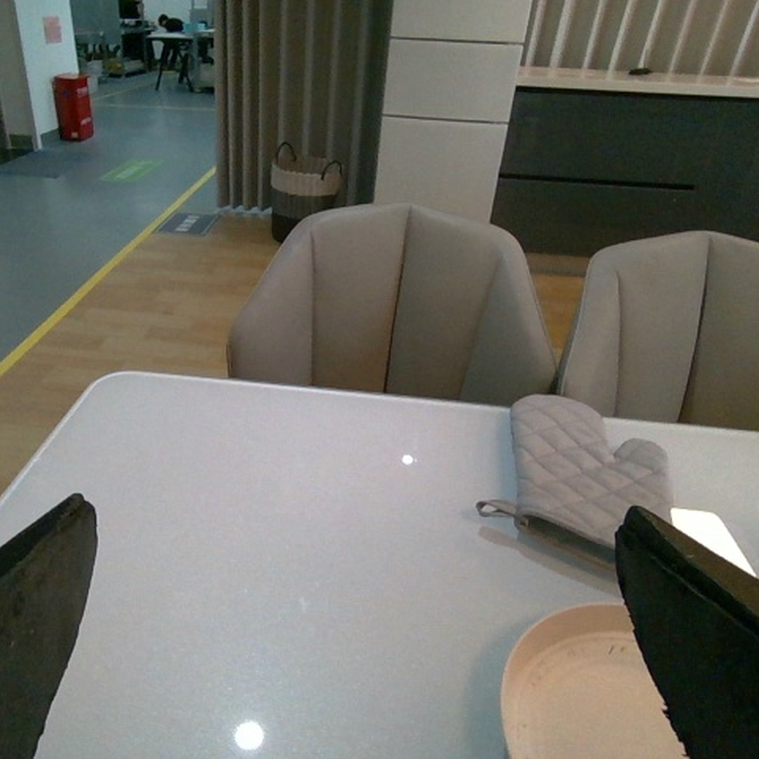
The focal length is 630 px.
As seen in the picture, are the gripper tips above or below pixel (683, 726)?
above
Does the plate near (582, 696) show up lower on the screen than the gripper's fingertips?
yes
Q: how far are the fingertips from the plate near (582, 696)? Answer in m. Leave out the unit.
0.432
